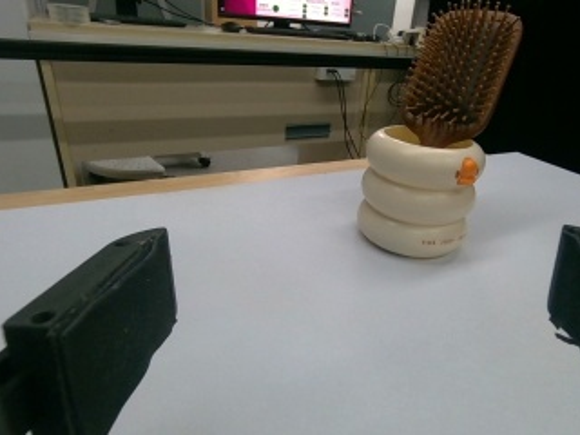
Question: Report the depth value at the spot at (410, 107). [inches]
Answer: Its depth is about 13.8 in.

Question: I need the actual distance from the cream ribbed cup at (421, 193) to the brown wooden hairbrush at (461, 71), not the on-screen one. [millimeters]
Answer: Close to 112 mm.

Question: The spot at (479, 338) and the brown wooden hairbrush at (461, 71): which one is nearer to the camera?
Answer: That's the spot at (479, 338).

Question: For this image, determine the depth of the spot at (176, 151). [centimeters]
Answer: 148.6 cm or so.

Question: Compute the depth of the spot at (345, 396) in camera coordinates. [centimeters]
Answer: Estimated at 21.1 cm.

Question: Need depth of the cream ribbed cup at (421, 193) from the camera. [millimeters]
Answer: It's 313 mm away.

